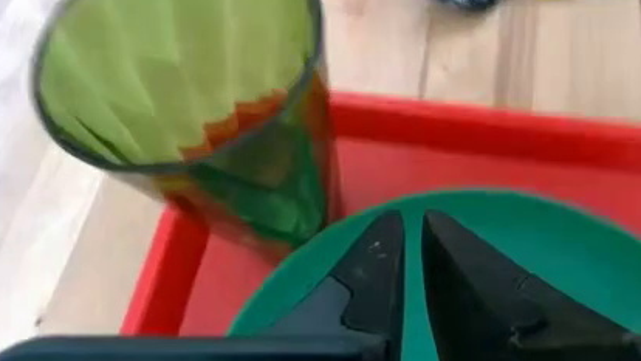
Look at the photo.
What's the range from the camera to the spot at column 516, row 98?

0.296 metres

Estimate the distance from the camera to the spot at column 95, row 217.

0.313 metres

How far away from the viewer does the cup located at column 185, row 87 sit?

0.209 metres

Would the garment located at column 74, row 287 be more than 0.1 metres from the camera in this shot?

not in frame

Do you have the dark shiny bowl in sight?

no

